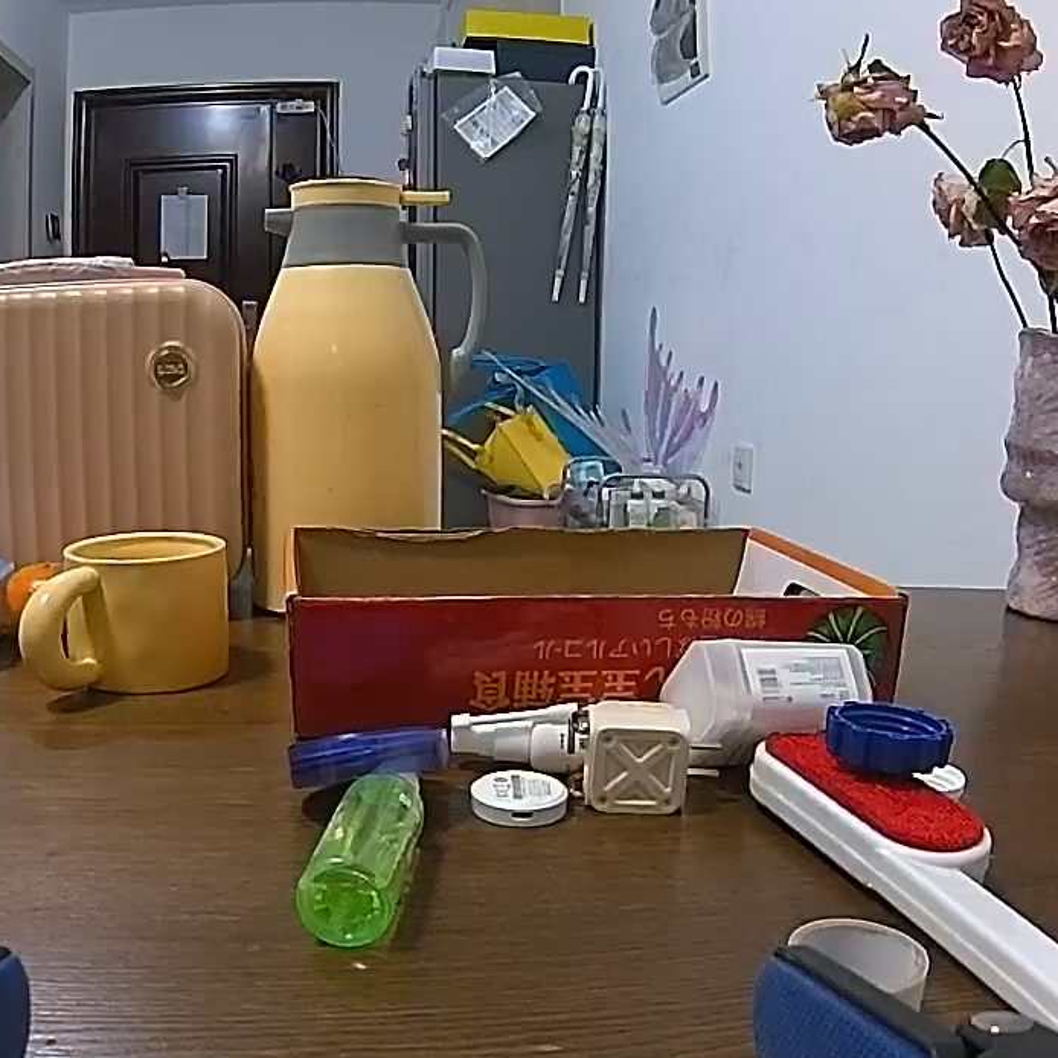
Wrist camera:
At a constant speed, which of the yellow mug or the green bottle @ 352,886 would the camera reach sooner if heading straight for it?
the green bottle
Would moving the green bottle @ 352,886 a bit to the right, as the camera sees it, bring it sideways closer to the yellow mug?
no
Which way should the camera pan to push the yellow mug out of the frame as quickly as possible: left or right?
right
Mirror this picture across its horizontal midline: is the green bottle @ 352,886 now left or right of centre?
left
